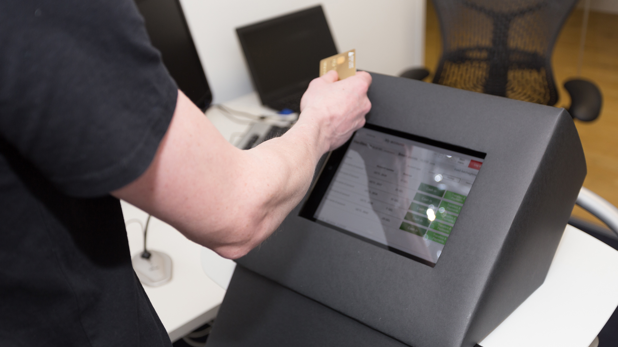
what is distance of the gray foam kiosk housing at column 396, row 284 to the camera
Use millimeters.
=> 725 millimeters, roughly.
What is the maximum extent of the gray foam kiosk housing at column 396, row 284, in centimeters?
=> 50.6 centimeters, roughly.
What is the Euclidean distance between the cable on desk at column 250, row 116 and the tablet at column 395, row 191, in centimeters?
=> About 73.9 centimeters.
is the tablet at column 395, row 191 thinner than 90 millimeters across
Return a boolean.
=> False
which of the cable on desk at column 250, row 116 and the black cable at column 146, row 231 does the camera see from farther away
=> The cable on desk is deeper.
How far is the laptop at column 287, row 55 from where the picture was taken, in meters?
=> I'd estimate 1.498 meters.
